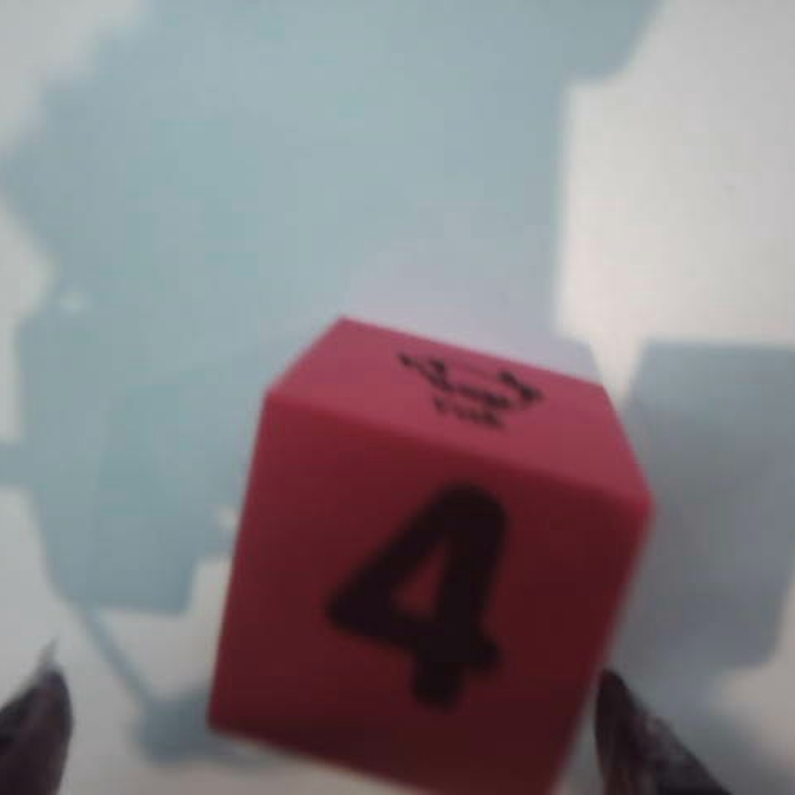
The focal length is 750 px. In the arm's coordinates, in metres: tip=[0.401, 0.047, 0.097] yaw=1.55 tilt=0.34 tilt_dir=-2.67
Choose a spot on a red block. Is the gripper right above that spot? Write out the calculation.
Red block: pixel (448, 509)
Spot straight below the gripper: (349, 643)
Offset right in the image ~ 0.013 m
Offset up in the image ~ 0.021 m
Image right, in the arm's axes = (cos(yaw), sin(yaw)) = (cos(1.55), sin(1.55)) = (0.021, 1.000)
Image up, in the arm's axes = (-sin(yaw), cos(yaw)) = (-1.000, 0.021)
Move = offset right * image right + offset up * image up = 0.013 * (0.021, 1.000) + 0.021 * (-1.000, 0.021) = (-0.021, 0.013) m
Target = tip + move = (0.401, 0.047) + (-0.021, 0.013) = (0.380, 0.060) m
Length of the move = sqrt((-0.021)**2 + 0.013**2) = 0.025 m
Lined up (within 0.02 m)? 0.025 >= 0.02, so no
